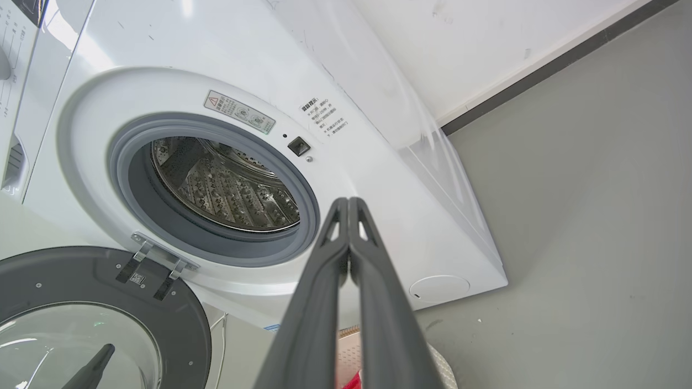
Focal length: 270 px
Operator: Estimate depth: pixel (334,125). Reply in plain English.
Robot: The camera is 30.2 cm from pixel (334,125).
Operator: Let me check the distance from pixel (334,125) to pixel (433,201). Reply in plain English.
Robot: I'd say 17.4 cm.
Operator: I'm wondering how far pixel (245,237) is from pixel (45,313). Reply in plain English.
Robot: About 33.9 cm apart.
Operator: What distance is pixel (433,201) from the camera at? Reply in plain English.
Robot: 37.4 cm, roughly.
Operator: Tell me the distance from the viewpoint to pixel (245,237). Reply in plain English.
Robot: Approximately 60.4 cm.
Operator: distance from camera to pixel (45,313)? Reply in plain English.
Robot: It's roughly 41.4 cm from the lens.
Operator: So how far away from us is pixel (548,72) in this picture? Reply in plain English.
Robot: Around 77.2 cm.
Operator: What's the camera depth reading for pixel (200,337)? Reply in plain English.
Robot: 56.3 cm or so.
